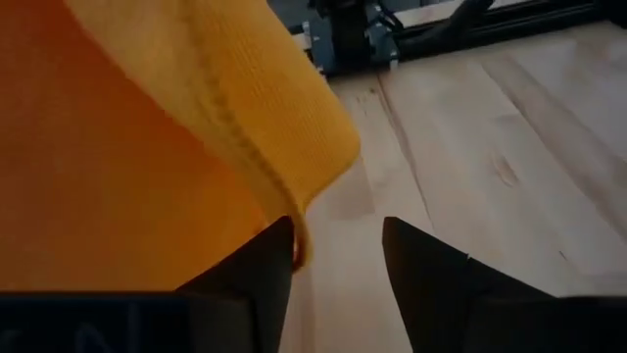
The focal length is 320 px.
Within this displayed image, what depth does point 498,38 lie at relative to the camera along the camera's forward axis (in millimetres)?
461

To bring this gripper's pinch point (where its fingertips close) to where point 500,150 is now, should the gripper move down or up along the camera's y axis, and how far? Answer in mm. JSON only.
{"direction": "up", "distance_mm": 49}

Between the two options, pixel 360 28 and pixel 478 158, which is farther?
pixel 360 28

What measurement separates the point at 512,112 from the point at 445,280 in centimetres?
35.8

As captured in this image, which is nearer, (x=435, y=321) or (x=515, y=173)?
(x=435, y=321)

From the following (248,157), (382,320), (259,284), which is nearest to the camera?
(259,284)

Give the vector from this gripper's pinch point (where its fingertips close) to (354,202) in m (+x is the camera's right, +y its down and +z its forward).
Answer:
(0.027, 0.003, 0.202)

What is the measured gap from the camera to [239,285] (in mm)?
61

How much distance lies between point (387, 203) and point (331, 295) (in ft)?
0.34

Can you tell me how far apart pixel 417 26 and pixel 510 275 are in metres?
0.41

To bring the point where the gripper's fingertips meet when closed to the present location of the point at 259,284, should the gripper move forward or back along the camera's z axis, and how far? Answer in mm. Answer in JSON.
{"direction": "back", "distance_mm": 44}

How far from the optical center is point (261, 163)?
0.10 m

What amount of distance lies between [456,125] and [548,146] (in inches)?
3.55

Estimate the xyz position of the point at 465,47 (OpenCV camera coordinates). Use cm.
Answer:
(22.0, -19.3, 46.1)

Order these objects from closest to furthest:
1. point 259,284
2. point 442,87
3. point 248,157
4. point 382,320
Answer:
point 259,284 → point 248,157 → point 382,320 → point 442,87

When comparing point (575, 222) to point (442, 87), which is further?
point (442, 87)

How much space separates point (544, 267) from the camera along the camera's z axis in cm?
23.8

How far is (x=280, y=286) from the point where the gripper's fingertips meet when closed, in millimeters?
32

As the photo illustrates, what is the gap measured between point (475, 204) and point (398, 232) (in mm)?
226

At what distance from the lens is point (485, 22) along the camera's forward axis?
0.48m

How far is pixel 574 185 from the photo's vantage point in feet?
0.91

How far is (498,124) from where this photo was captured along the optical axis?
34.6 centimetres

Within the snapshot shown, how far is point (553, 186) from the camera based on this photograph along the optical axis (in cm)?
28.2

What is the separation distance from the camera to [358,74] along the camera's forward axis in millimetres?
464

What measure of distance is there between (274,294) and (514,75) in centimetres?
44.1

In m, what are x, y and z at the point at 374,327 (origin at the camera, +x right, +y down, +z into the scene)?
(0.043, 0.109, 0.232)

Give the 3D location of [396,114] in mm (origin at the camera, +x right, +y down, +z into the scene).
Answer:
(99, -80, 389)
